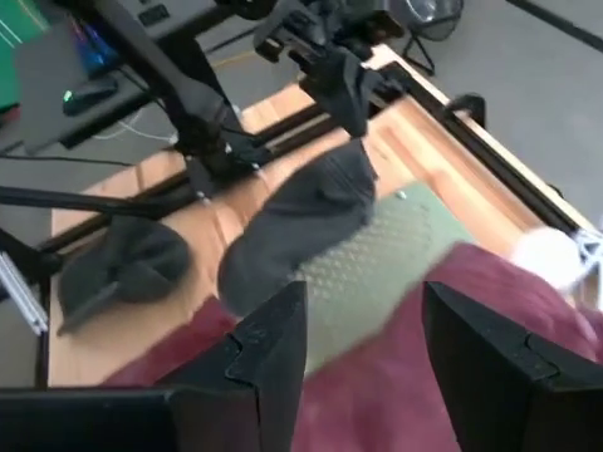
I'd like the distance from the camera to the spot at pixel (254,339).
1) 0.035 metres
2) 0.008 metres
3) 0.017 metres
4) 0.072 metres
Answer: 4) 0.072 metres
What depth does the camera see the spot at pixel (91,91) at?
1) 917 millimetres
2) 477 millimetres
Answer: 1) 917 millimetres
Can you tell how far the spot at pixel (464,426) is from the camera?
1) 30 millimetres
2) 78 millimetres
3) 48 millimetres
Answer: 2) 78 millimetres
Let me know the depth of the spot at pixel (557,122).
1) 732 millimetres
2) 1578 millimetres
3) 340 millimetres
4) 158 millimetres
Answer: 2) 1578 millimetres
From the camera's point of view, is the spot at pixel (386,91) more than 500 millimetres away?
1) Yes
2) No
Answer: 1) Yes
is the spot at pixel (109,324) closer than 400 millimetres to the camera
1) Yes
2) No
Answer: 2) No
